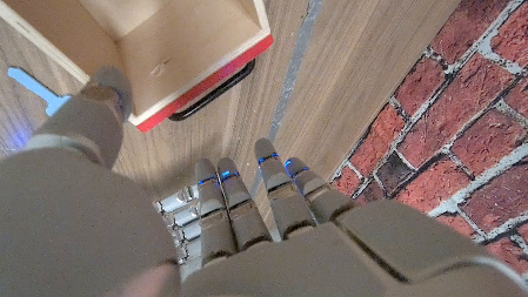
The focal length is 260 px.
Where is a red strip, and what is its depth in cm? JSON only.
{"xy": [226, 71], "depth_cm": 18.8}
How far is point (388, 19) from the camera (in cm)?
34.4
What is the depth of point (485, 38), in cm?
36.6
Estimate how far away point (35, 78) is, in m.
0.23
